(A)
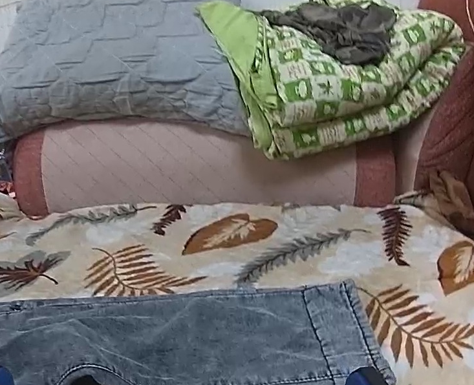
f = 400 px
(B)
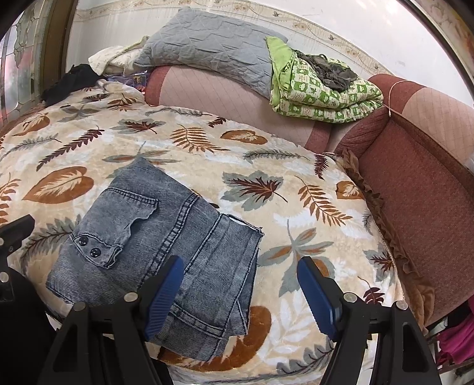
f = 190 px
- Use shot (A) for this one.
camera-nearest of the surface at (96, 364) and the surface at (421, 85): surface at (96, 364)
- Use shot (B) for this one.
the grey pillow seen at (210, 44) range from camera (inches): 22.6
